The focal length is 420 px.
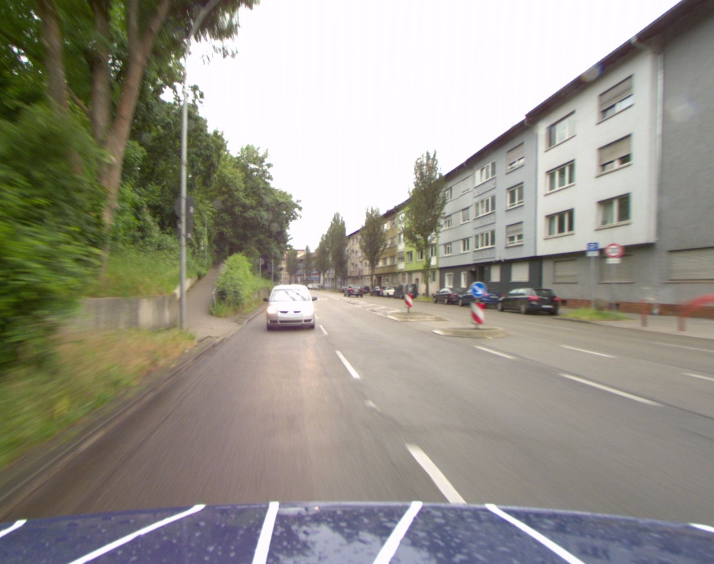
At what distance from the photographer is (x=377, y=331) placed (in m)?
13.8

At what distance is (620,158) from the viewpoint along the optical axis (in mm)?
25143

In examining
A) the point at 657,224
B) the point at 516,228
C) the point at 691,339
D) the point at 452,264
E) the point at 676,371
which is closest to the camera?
the point at 676,371

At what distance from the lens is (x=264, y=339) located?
12.4 meters

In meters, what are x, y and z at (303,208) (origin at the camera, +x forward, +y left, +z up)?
(41.66, 5.82, 7.30)

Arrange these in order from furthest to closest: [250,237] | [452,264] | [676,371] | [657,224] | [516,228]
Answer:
1. [452,264]
2. [250,237]
3. [516,228]
4. [657,224]
5. [676,371]

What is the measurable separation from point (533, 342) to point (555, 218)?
71.1 feet

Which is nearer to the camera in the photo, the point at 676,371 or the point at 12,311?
the point at 12,311

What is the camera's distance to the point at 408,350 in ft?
34.0

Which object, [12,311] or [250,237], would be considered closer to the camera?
[12,311]

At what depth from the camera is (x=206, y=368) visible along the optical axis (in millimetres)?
8148

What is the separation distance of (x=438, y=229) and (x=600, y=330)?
95.7 ft

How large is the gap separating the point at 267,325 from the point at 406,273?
159 ft

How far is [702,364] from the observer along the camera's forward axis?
30.8 ft

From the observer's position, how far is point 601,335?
14460 millimetres

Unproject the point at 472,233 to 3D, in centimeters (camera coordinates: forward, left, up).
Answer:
(4271, -1008, 455)

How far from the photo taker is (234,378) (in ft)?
24.0

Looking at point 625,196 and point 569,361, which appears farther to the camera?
point 625,196

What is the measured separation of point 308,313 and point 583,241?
1950 centimetres

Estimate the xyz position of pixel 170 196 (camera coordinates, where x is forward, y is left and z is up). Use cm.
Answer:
(2750, 1320, 599)

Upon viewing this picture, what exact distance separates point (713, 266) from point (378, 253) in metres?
47.0

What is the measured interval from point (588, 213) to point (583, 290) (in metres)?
4.50

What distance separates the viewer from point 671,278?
22.6 m
